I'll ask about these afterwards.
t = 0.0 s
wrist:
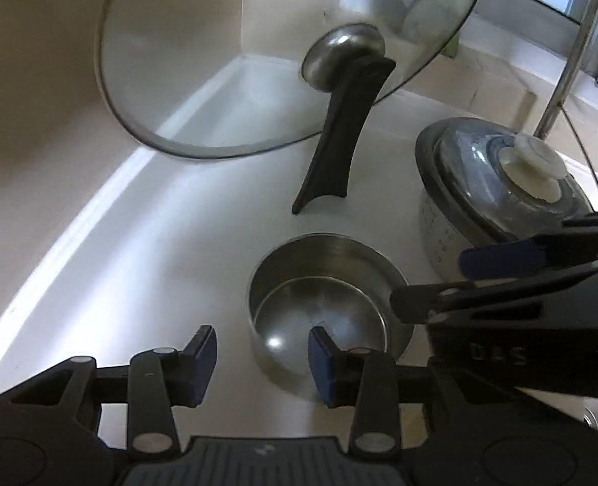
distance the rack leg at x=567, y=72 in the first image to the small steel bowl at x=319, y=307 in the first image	13.6 inches
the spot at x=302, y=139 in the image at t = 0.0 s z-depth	16.7 inches
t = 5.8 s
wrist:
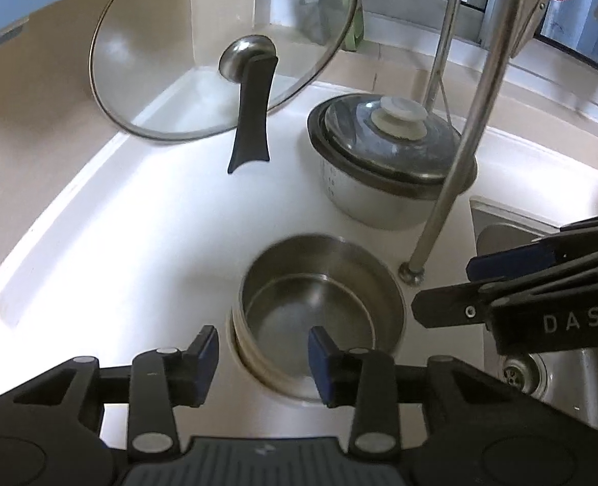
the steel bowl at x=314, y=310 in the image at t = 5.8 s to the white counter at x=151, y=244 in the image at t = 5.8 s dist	7.7 inches
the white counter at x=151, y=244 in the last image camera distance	15.0 inches
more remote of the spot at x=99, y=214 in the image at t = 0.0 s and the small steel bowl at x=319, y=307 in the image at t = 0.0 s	the small steel bowl at x=319, y=307 in the image at t = 0.0 s
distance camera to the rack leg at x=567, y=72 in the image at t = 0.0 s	11.3 inches
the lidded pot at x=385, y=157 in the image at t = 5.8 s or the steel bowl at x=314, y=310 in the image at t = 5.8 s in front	the steel bowl
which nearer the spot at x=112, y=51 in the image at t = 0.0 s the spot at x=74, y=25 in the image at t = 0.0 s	the spot at x=74, y=25 in the image at t = 0.0 s
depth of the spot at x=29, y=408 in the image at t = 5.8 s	2.3 inches
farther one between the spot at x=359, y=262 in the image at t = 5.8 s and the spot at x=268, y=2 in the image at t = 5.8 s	the spot at x=268, y=2 in the image at t = 5.8 s
